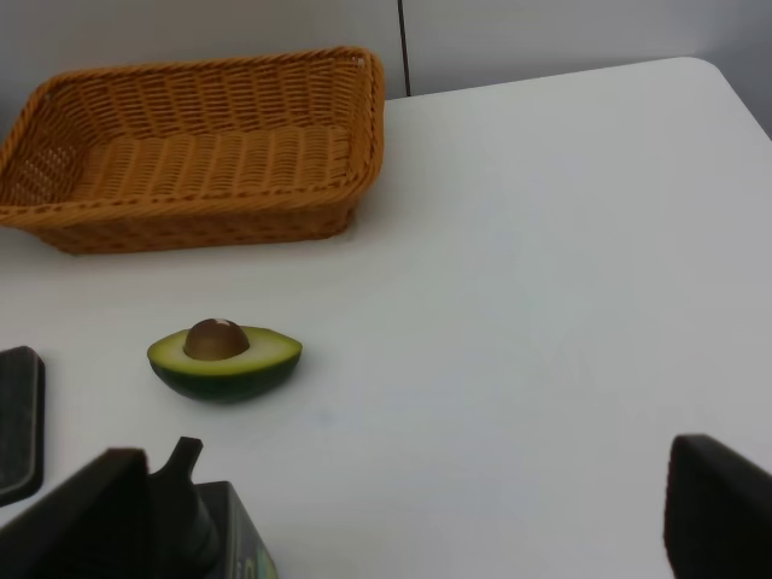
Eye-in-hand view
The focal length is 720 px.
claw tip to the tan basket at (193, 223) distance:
43.1cm
